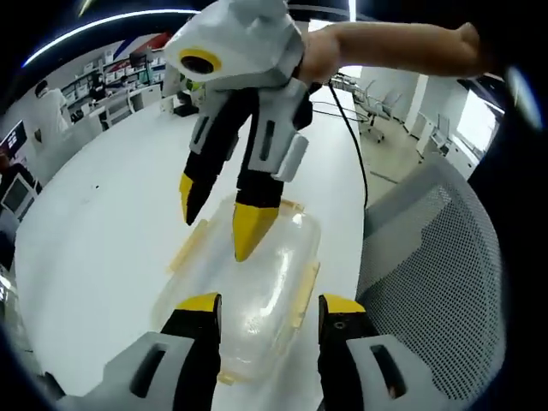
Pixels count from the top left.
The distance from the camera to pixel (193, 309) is 8.2 cm.
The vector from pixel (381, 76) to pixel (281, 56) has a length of 482.3 cm.
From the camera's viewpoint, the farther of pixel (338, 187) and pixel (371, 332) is pixel (338, 187).
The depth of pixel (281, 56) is 7.5 cm.
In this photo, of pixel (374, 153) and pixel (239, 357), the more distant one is pixel (374, 153).
